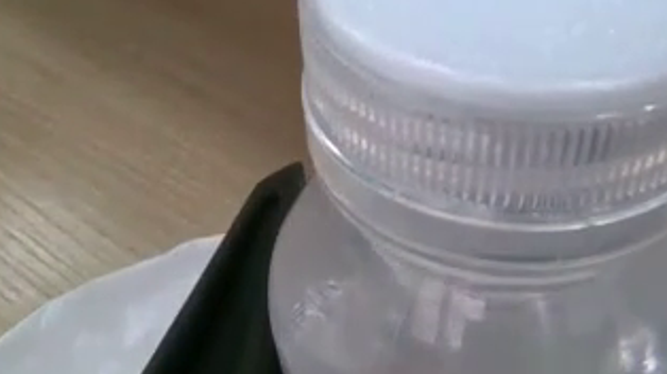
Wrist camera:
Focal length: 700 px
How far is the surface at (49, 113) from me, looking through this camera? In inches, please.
12.8
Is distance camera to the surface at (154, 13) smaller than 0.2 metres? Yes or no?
no
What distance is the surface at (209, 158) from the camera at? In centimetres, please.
30.4
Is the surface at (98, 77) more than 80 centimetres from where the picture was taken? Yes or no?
no
